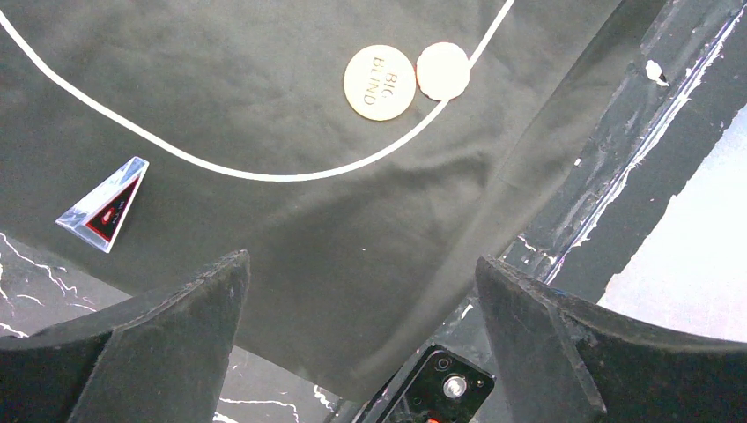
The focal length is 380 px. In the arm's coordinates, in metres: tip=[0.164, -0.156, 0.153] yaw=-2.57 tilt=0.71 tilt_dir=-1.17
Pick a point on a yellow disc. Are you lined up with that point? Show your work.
Yellow disc: pixel (380, 84)
Where the gripper would land if lowered straight down: (336, 205)
Error right in the image ≈ 0.030 m
Error up in the image ≈ 0.086 m
Image right, in the arm's axes = (cos(yaw), sin(yaw)) = (cos(-2.57), sin(-2.57)) = (-0.841, -0.541)
Image up, in the arm's axes = (-sin(yaw), cos(yaw)) = (0.541, -0.841)
Move = error right · image right + error up · image up = 0.030 · (-0.841, -0.541) + 0.086 · (0.541, -0.841) = (0.021, -0.089) m
New position = tip + move = (0.164, -0.156) + (0.021, -0.089) = (0.185, -0.245) m
Length of the move = √(0.021² + (-0.089)²) = 0.091 m
Lined up (within 0.02 m)? 0.091 ≥ 0.02, so no
